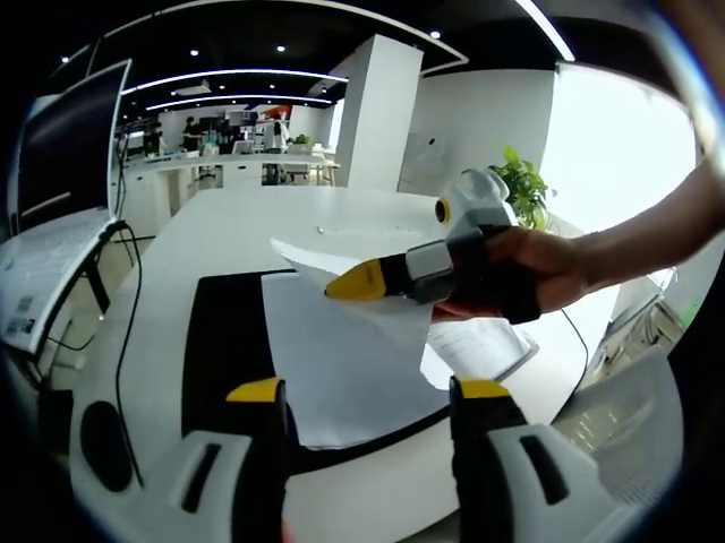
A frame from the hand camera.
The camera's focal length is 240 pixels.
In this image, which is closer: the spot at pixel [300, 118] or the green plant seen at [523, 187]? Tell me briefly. The green plant seen at [523, 187].
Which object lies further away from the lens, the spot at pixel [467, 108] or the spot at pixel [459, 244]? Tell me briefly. The farther one is the spot at pixel [467, 108].
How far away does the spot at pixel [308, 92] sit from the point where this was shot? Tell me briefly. It's 17.5 feet away.
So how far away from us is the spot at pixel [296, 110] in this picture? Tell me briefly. The spot at pixel [296, 110] sits about 18.5 feet away.
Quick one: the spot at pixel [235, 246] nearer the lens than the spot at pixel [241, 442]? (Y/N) N
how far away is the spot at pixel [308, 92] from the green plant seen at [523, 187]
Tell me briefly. The distance is about 23.2 feet.
